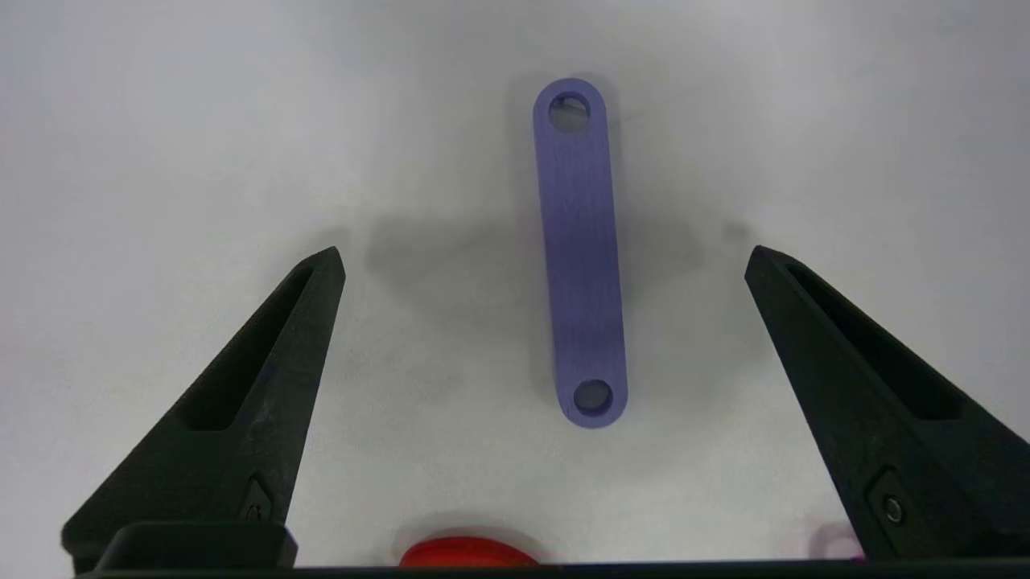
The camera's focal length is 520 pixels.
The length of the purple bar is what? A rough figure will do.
Estimated 3 in.

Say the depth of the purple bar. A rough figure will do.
Its depth is about 5 in.

